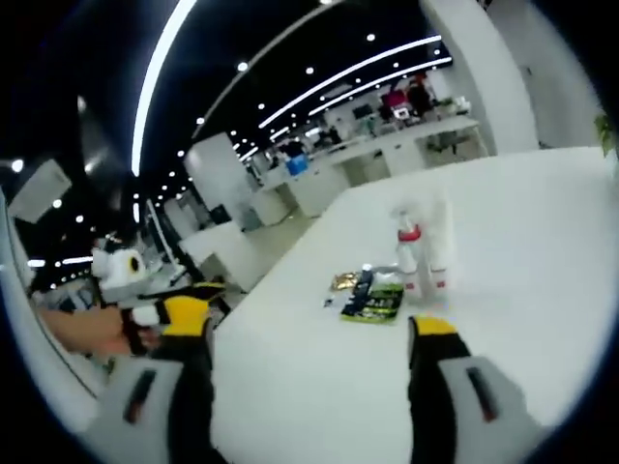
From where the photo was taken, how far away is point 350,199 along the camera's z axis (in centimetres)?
95.1

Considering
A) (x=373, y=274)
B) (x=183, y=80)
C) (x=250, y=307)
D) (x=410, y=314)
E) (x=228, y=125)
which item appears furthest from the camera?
(x=228, y=125)

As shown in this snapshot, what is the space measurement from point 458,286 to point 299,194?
9.683 feet

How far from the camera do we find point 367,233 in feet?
1.986

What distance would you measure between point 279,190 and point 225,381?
3794 millimetres

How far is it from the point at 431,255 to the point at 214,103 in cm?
393.5

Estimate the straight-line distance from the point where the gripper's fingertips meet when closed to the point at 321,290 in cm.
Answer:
35.5

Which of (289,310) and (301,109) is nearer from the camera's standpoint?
(289,310)

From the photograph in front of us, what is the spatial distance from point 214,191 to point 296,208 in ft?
6.442

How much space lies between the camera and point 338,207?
3.037 feet

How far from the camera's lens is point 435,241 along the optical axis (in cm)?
25.2

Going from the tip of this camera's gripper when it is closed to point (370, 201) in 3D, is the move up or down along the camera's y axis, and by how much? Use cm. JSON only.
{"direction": "up", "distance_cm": 17.1}

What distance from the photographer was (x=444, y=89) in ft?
11.860

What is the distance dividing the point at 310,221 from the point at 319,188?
0.570 meters

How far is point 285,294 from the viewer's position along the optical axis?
52.3cm

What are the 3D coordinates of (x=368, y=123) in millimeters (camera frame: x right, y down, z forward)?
(1571, -2891, 4824)

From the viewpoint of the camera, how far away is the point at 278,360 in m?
0.330

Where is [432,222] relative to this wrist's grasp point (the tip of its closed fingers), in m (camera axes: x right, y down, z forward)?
(0.164, -0.065, 0.124)

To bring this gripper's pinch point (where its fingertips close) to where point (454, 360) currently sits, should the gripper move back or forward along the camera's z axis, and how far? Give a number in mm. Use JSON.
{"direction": "back", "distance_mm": 79}

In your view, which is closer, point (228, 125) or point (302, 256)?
point (302, 256)

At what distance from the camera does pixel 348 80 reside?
443.7 centimetres

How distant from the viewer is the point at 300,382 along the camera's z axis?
0.876 ft

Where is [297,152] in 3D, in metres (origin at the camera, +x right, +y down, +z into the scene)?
(-0.304, -1.820, 4.540)

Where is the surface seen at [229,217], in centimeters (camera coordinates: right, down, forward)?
(-188.0, -28.7, 447.0)

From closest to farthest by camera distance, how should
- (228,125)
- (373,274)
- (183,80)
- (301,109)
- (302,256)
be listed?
(373,274) → (302,256) → (183,80) → (228,125) → (301,109)

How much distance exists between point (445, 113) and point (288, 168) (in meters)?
2.698

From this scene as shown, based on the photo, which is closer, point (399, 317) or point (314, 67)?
point (399, 317)
